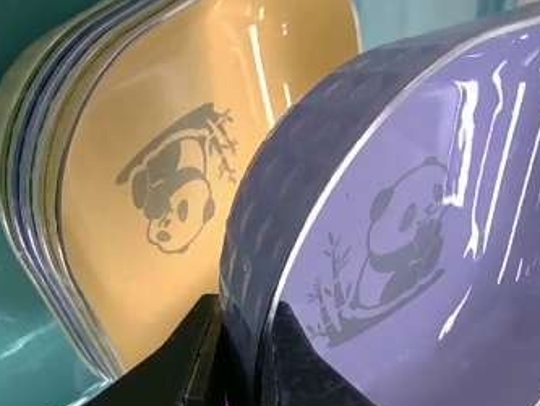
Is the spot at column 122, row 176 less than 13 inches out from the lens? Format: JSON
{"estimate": true}
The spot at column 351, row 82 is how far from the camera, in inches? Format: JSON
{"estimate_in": 5.1}
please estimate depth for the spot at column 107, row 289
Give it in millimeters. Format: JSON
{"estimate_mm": 209}
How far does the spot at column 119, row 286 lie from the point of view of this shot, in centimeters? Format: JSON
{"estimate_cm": 21.7}
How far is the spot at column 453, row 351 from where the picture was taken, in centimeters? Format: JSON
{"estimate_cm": 21.2}
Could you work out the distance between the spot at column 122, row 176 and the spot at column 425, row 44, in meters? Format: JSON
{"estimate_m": 0.115}
